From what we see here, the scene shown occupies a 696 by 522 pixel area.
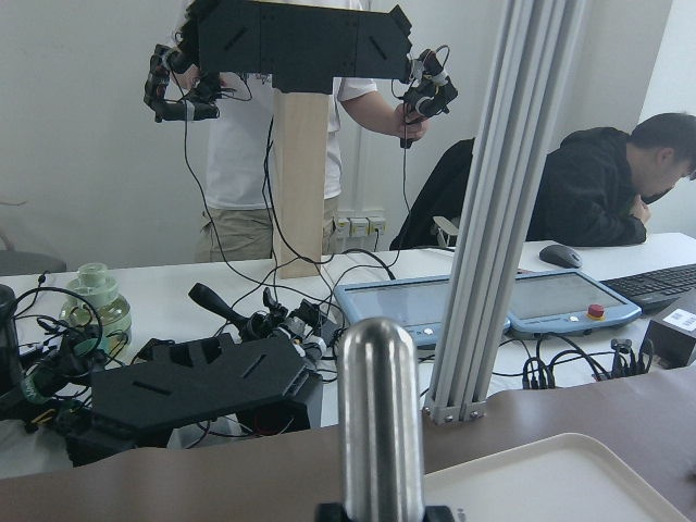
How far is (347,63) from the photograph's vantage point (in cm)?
98.8

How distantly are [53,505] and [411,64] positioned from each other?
0.98m

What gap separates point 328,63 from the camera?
0.98 metres

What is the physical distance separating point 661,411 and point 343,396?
2.127 feet

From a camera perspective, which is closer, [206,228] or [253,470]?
[253,470]

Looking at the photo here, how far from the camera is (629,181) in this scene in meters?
1.59

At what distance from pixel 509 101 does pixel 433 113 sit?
75.3 cm

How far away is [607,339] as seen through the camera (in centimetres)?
97.3

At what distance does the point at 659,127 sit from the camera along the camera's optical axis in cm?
157.5

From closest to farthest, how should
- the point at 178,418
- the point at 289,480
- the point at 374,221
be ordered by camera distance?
the point at 289,480 < the point at 178,418 < the point at 374,221

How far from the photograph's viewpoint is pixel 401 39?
39.61 inches

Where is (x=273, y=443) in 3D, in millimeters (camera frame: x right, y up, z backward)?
(-80, -191, -539)

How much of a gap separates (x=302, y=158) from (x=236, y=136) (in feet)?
1.31

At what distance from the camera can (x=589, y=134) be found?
5.294 feet

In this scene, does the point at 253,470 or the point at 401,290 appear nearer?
the point at 253,470

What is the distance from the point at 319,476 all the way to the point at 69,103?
2.05 metres

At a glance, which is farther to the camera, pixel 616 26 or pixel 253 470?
pixel 616 26

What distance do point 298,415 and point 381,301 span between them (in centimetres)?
44.2

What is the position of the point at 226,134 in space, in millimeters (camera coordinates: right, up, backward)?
(-330, 351, -1370)

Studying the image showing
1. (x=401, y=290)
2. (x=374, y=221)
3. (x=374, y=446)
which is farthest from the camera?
(x=374, y=221)

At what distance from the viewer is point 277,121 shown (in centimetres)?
103.0

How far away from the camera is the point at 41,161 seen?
6.791ft

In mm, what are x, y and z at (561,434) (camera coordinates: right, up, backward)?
(244, -195, -578)
